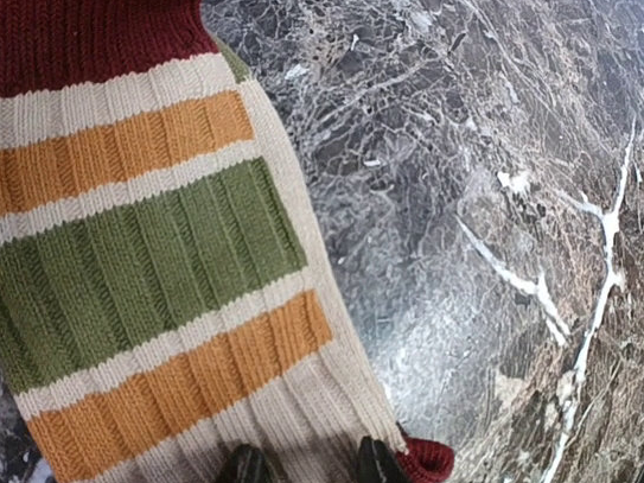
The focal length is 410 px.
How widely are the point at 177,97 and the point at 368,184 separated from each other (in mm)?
64

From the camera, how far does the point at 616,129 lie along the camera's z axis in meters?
0.190

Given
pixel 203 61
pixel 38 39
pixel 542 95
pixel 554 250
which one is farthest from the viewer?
pixel 542 95

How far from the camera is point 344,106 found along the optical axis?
5.22 inches

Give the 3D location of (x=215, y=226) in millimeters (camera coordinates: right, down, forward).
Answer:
(-26, -4, 96)

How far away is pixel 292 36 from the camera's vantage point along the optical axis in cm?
13.3

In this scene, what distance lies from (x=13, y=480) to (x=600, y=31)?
385 millimetres

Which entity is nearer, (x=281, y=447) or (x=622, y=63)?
(x=281, y=447)

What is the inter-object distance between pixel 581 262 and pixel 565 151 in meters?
0.053

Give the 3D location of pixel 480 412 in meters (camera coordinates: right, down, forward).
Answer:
(0.055, 0.058, 0.125)

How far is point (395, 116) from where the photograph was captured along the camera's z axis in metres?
0.138

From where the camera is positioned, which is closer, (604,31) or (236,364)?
(236,364)

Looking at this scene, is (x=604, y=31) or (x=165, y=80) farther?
(x=604, y=31)

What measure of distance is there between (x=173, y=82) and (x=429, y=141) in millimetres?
89

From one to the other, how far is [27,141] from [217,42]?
0.193ft

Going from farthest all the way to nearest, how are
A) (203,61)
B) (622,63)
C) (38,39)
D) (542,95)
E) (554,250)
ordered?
1. (622,63)
2. (542,95)
3. (554,250)
4. (203,61)
5. (38,39)

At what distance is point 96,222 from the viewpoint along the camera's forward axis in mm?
84

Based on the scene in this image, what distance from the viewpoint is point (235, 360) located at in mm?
92

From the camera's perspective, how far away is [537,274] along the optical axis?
0.473 ft

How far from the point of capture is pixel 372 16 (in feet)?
0.483

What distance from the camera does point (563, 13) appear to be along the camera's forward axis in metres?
0.203

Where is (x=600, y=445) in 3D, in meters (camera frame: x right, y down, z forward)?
(0.129, 0.092, 0.141)

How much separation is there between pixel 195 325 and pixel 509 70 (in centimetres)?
17.2
